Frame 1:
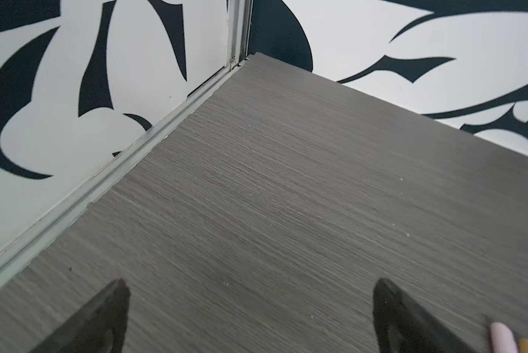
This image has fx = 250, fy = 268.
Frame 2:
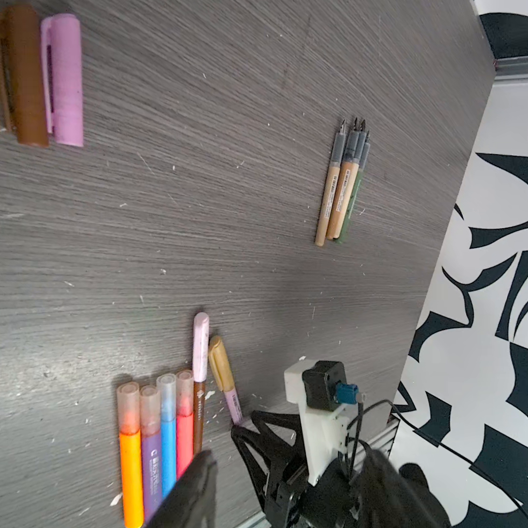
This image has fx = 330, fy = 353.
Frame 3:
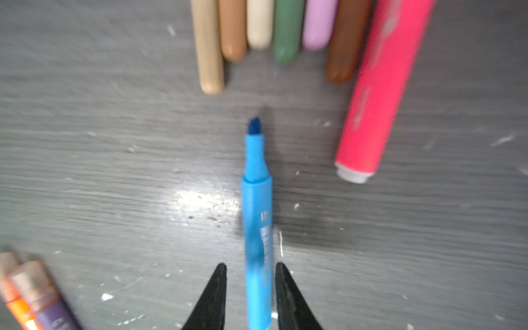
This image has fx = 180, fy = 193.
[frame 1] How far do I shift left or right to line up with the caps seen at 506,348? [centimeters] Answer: It's 20 cm to the right.
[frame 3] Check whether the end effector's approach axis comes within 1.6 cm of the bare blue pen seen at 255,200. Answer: no
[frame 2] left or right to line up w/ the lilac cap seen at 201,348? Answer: My answer: left.
